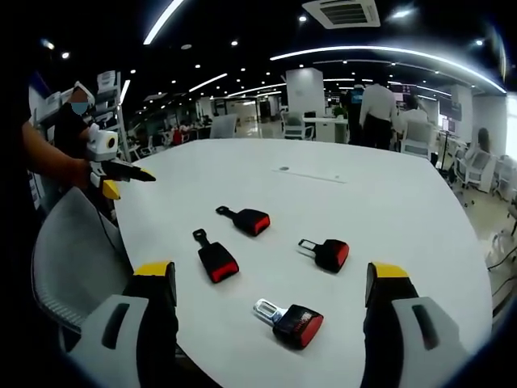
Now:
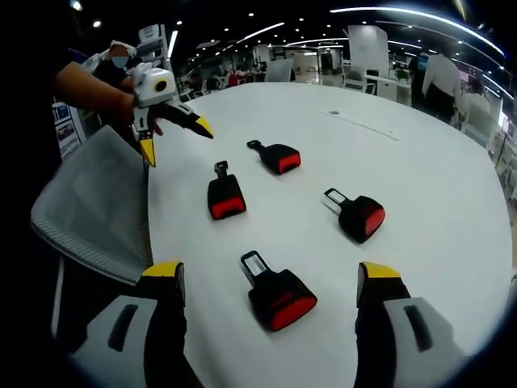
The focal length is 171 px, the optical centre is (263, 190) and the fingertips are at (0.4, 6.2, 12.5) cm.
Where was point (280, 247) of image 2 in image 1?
[279, 292]
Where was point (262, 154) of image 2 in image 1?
[234, 220]
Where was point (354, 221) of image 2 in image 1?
[328, 258]
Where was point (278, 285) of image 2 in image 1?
[292, 315]
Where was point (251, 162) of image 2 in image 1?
[227, 228]
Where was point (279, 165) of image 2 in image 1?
[254, 228]
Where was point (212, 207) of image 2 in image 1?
[211, 273]
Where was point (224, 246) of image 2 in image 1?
[233, 303]
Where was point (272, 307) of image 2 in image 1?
[296, 331]
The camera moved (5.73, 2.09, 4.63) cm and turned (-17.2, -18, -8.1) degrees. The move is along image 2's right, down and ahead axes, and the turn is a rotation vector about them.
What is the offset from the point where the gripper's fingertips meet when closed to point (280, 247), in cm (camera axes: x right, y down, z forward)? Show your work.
In image 1: (279, 292)
Lens distortion: large, but it mostly cancels out here
With the camera's turn undone = (279, 292) rotated by (17.2, 18, 8.1) degrees = (320, 240)
Parallax in x = 320 - 280 = 40 px
Pixels from centre = 320 - 263 = 57 px
Depth = (focal length × move right - pixels from centre × move ahead) / parallax = (171 × 5.73 - 57 × 4.63) / 40 = (979.83 - 263.91) / 40 = 715.92 / 40 = 17.9 cm
Right of the camera ≈ 1.9 cm
Down from the camera ≈ 6.3 cm
Offset = (right, down, depth) - fingertips = (1.9, 6.3, 17.9) - (0.4, 6.2, 12.5) = (1.5, 0.1, 5.4) cm
Would closing now pinch that exact spot? no
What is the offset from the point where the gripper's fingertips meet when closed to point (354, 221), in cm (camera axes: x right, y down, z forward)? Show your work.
In image 1: (328, 258)
Lens distortion: too large to triangulate
Estimated depth ≈ 17.2 cm
Right of the camera ≈ 10.3 cm
Down from the camera ≈ 3.5 cm
Offset = (right, down, depth) - fingertips = (10.3, 3.5, 17.2) - (0.4, 6.2, 12.5) = (9.9, -2.7, 4.7) cm
Would closing now pinch that exact spot? no
